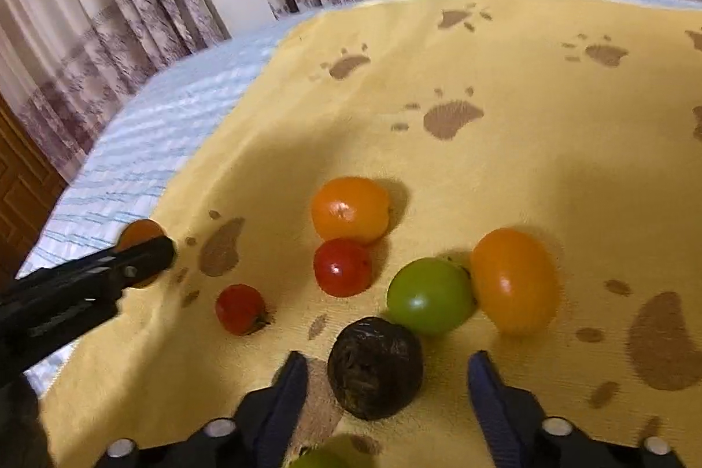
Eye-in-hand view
A gripper closing on the green fruit at (429, 296) needs an opening of about 3cm.
The dark brown round fruit at (374, 361) measures 4cm across.
A string stretched from the yellow paw-print blanket at (635, 135) to the orange fruit at (516, 283) would measure 14cm.
The estimated depth of the orange fruit at (516, 283) from the camera is 12cm.
